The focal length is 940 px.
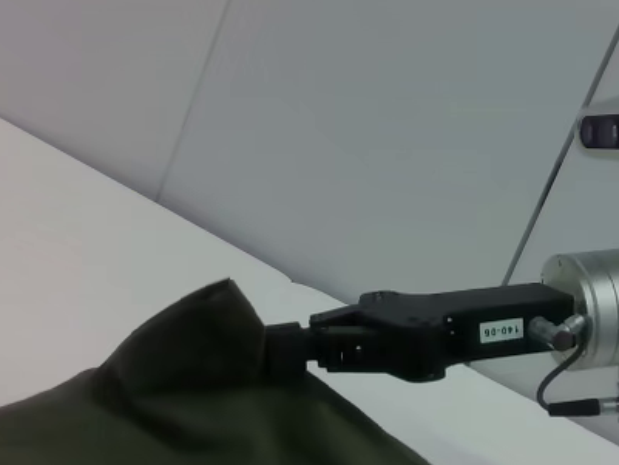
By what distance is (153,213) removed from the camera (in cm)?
94.1

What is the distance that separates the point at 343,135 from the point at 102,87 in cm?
29.4

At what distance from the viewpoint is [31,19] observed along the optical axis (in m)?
1.08

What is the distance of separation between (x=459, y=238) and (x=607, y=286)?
401 mm

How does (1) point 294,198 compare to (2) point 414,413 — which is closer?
(2) point 414,413

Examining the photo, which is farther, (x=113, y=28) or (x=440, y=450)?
(x=113, y=28)

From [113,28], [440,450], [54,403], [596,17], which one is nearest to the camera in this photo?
[54,403]

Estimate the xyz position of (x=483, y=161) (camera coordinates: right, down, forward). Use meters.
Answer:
(0.158, -0.065, 0.848)

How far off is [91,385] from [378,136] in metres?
0.48

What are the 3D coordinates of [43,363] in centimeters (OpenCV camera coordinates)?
(-13.8, 6.9, 50.0)

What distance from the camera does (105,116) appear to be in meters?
1.04

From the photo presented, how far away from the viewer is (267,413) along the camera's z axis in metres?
0.48

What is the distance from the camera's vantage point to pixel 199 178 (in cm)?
98.6

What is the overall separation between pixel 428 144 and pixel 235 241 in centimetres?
22.5

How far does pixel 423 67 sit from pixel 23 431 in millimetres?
569

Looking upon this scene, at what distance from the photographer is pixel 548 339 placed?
454 mm

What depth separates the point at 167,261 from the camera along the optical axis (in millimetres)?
787

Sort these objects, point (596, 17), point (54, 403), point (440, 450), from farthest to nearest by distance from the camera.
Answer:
point (596, 17), point (440, 450), point (54, 403)

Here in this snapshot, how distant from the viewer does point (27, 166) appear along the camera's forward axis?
3.054 feet

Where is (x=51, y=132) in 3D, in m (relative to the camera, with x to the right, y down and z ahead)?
(-0.285, -0.111, 1.073)

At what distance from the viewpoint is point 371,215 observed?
0.90 meters

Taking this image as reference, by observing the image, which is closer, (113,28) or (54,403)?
(54,403)

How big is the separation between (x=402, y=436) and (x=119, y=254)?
0.947 ft
